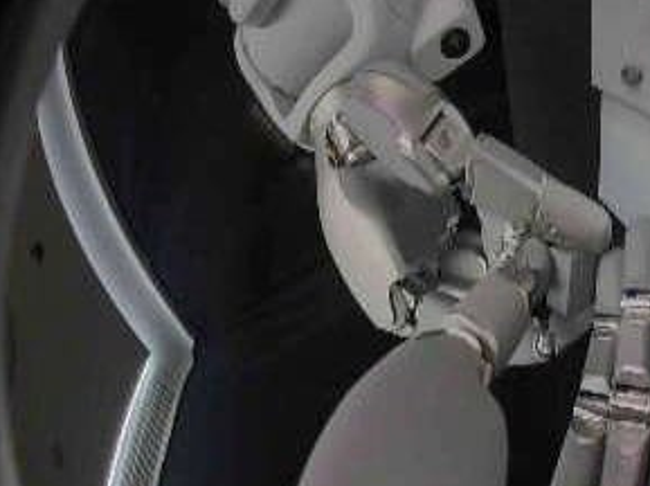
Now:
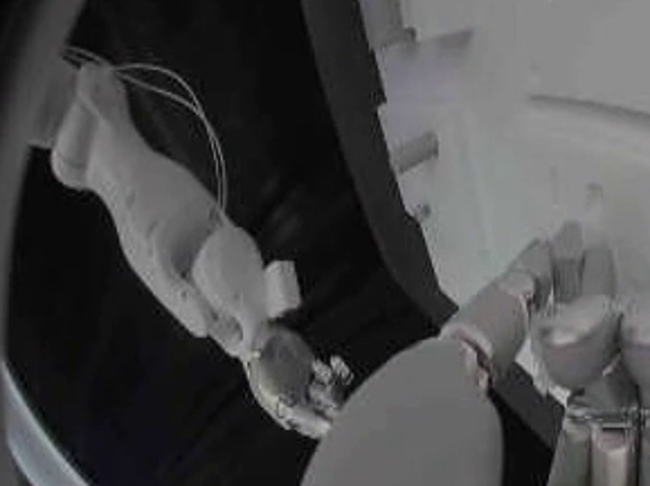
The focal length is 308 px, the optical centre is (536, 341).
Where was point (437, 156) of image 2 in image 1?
out of view
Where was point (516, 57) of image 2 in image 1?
out of view
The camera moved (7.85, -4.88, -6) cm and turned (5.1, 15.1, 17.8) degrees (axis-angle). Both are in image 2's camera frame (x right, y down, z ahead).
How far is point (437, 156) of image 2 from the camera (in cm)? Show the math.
In image 1: out of view, so can't triangulate
Depth by eye ≈ 21.9 cm
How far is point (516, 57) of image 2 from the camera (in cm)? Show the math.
In image 1: out of view, so can't triangulate
Depth by eye ≈ 13.5 cm
